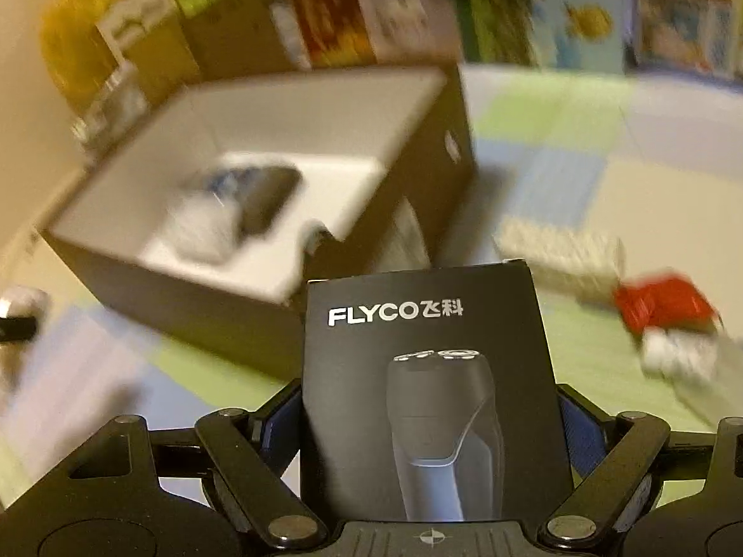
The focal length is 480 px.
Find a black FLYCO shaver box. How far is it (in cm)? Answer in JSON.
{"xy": [426, 377], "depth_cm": 12.2}
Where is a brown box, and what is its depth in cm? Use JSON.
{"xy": [369, 212], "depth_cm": 25.8}
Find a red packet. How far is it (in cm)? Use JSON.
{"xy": [664, 307], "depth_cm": 27.0}
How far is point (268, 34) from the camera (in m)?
1.236
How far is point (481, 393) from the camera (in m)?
0.118
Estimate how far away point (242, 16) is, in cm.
111.2
